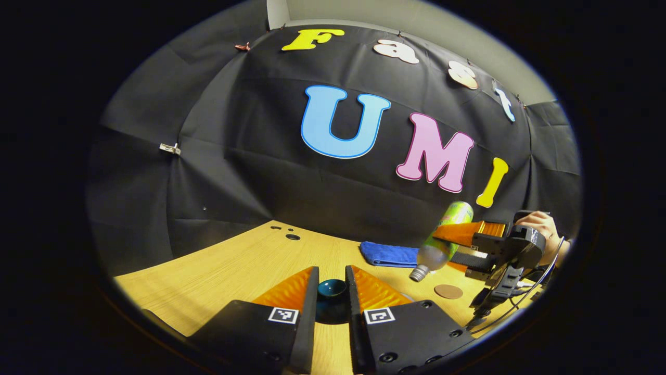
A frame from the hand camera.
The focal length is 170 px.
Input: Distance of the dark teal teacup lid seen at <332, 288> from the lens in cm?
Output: 11.3
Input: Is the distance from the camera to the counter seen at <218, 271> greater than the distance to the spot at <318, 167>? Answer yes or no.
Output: no
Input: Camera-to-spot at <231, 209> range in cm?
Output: 62.3
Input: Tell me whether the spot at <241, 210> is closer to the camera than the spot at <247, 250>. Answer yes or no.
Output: no
